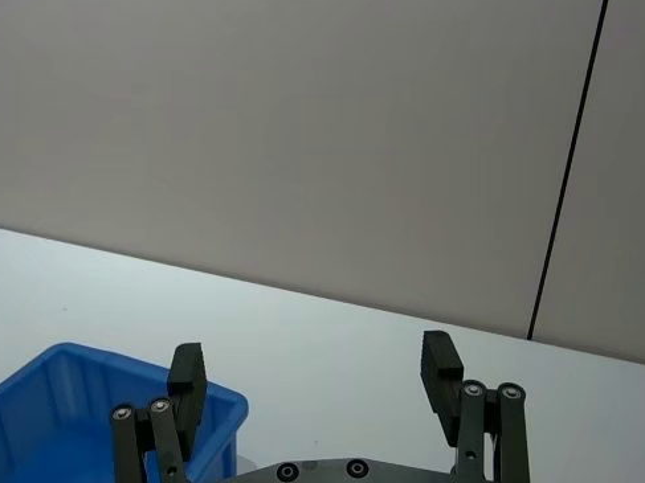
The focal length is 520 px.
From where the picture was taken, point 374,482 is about 0.105 m away.
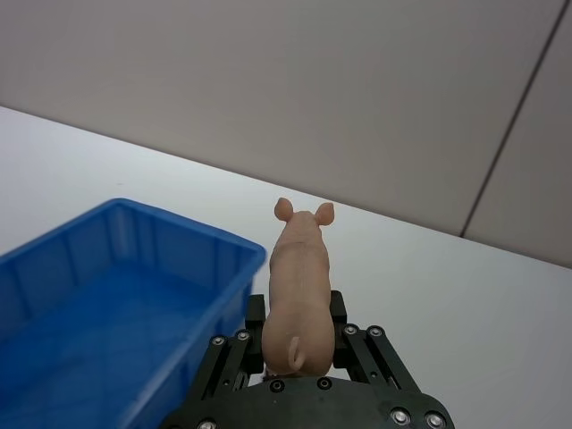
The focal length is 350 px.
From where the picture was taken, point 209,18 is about 0.512 m away.
